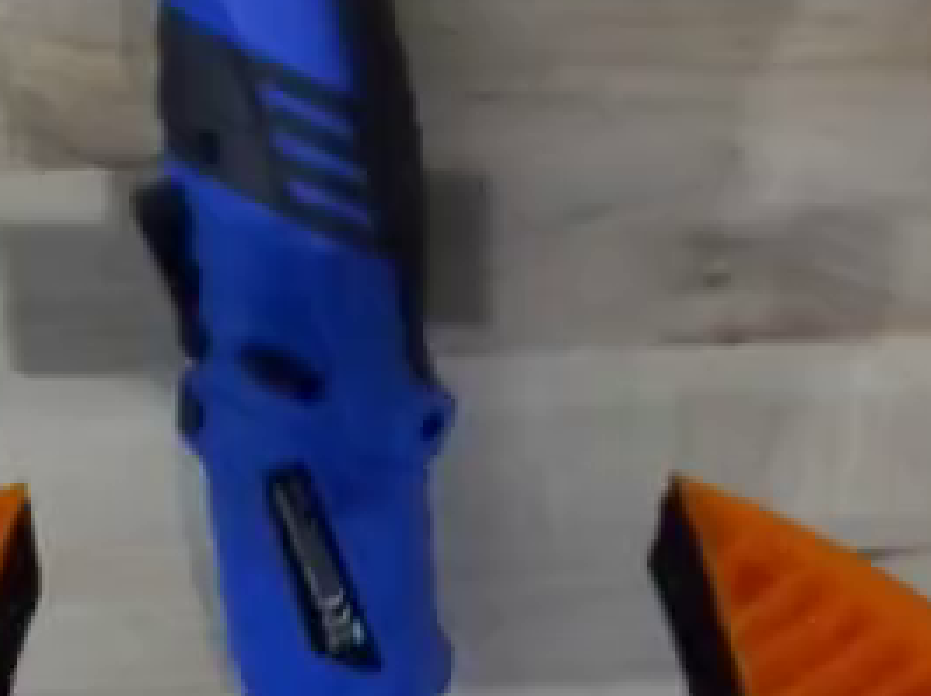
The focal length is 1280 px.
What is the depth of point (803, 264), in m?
0.28
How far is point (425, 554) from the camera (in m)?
0.28
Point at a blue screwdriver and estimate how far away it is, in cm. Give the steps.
Location: (285, 211)
Opposite edges: (185, 373), (425, 343)
Size in the image = sqrt((425 - 185)**2 + (373 - 343)**2) = 242 px
Real size ~ 4.8 cm
Depth = focal length * real size / size in the image = 1280 * 4.8 / 242 = 25.4 cm
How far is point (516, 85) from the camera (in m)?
0.26
